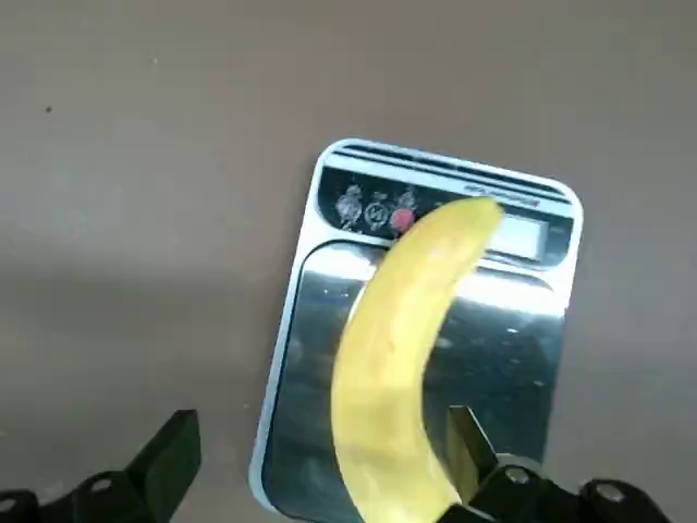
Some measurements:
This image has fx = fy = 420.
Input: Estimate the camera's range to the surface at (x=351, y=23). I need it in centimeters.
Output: 25.9
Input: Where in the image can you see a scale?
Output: (x=326, y=328)
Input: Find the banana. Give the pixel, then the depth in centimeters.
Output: (x=396, y=348), 18.8 centimetres
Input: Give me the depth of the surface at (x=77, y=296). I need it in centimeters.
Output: 24.4
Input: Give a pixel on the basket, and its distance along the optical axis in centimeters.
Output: basket not visible
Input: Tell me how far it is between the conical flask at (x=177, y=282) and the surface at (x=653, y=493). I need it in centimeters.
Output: not found
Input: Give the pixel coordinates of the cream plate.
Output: no cream plate visible
